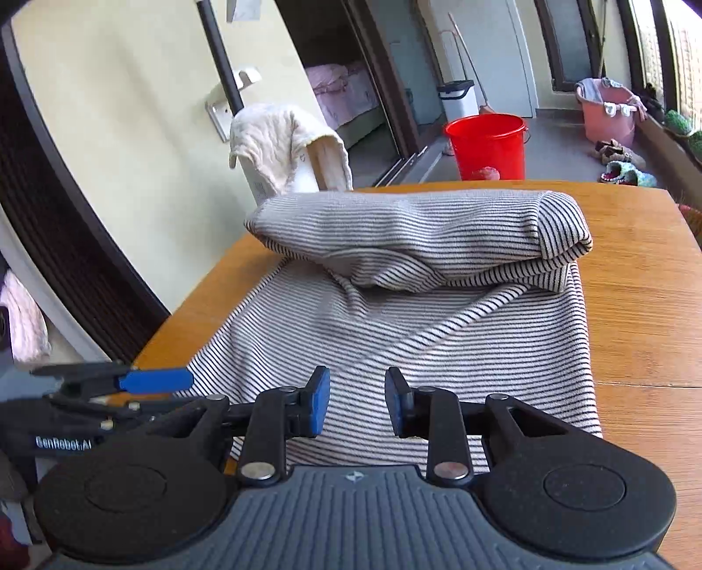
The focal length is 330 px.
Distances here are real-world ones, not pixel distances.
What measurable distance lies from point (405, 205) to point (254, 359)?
0.578 feet

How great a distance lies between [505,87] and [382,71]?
1.074 meters

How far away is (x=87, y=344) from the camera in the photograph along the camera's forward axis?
0.627m

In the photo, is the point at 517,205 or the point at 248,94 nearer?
the point at 517,205

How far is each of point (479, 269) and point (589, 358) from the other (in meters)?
0.099

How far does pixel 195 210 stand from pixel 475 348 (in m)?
0.668

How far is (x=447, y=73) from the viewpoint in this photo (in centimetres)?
191.9

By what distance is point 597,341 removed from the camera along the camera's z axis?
0.173 meters

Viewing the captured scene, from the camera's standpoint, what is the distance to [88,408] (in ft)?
0.423

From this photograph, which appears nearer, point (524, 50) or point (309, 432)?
point (309, 432)

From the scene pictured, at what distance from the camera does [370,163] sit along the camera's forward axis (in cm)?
190.9

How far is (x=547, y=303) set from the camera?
0.205 metres

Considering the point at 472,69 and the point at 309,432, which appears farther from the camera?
the point at 472,69

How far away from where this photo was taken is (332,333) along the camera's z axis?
0.840 ft

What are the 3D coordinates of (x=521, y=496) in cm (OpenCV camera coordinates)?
(2.9, 3.5, 4.4)

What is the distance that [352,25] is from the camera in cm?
123.1

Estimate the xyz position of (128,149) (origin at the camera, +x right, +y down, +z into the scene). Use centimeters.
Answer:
(-45.6, -29.8, 49.4)

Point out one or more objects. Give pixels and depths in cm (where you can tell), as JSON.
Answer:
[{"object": "bench", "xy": [640, 307]}, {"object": "red bucket", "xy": [487, 146], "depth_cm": 102.8}, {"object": "pink laundry basket", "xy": [605, 120], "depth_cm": 118.5}, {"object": "bed", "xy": [340, 94], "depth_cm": 189.7}]
